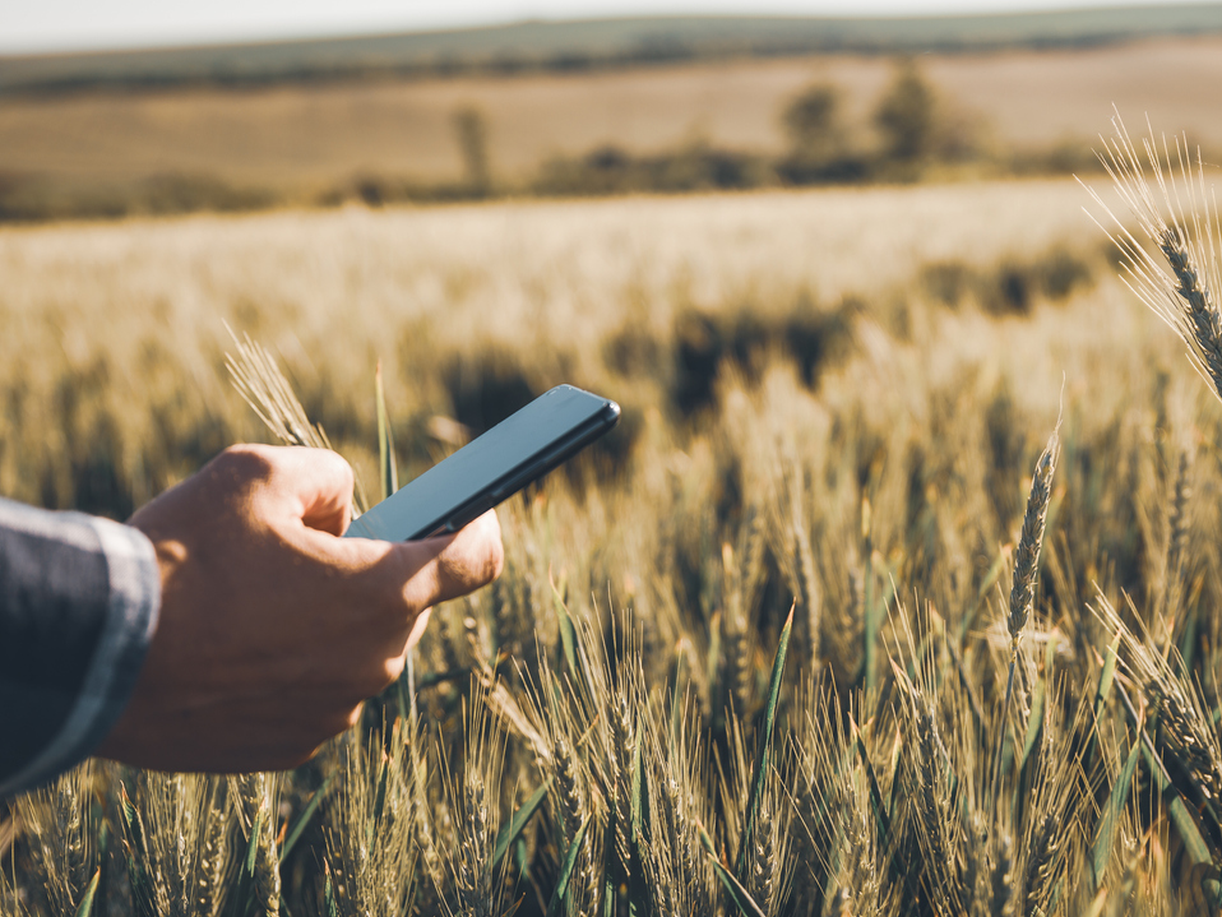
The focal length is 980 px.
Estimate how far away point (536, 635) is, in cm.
54.5
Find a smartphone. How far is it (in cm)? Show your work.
Pixel: (493, 466)
Opposite edges: (345, 536), (614, 402)
Size in the image = √((614 − 345)² + (536 − 402)²) = 301 px
Actual size ≈ 13.3 cm
Depth = focal length × actual size ÷ size in the image = 980 × 13.3 ÷ 301 = 43.3 cm
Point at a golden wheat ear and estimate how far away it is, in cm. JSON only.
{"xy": [1189, 278], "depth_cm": 42.2}
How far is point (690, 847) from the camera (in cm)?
40.9
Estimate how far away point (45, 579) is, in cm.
34.2
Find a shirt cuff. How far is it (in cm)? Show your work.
Pixel: (106, 657)
Opposite edges: (42, 782), (148, 540)
Size in the image = √((148 − 42)² + (782 − 540)²) = 264 px
Actual size ≈ 9.4 cm
Depth = focal length × actual size ÷ size in the image = 980 × 9.4 ÷ 264 = 34.9 cm
